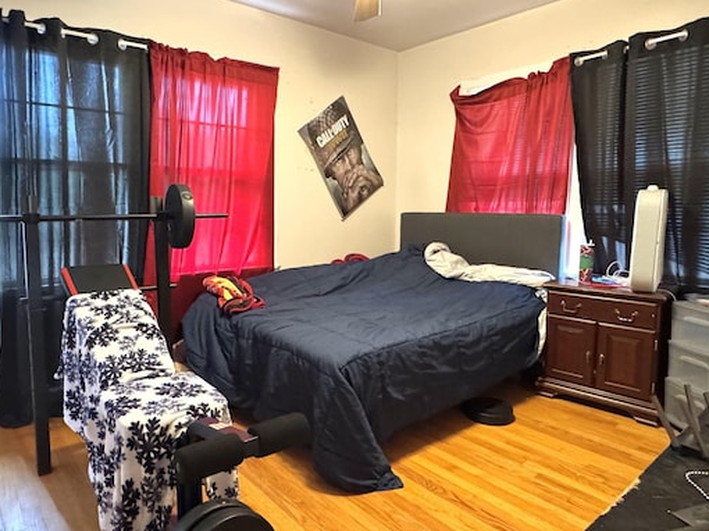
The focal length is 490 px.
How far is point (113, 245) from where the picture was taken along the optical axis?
9.55 feet

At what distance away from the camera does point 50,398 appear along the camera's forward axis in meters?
2.77

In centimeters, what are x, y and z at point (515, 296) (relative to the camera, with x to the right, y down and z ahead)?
(103, 20, 324)

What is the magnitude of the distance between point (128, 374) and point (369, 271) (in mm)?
2426

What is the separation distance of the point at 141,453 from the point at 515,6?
3836 millimetres

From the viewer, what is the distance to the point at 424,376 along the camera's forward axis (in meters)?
2.40

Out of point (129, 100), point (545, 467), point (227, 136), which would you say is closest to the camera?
point (545, 467)

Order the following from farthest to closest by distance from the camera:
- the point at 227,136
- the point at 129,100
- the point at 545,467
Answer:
1. the point at 227,136
2. the point at 129,100
3. the point at 545,467

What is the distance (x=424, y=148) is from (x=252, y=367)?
2863 millimetres

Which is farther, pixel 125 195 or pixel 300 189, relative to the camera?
pixel 300 189

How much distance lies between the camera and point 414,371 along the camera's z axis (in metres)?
2.36

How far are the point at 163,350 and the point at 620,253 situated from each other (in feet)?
9.53

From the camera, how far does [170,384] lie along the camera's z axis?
1646 millimetres

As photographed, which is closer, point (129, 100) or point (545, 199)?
point (129, 100)

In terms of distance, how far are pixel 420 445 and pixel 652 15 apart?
9.85ft

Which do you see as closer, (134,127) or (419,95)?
(134,127)

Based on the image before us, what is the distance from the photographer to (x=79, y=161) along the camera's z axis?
9.11ft

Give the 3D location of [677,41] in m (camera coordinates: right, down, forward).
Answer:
(1.90, -1.33, 2.97)

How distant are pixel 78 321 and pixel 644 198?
2.98 meters

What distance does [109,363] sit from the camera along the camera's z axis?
5.75 ft

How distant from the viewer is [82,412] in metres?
1.79

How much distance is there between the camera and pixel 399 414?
231 centimetres

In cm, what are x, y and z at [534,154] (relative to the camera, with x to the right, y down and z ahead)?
(135, -84, 376)
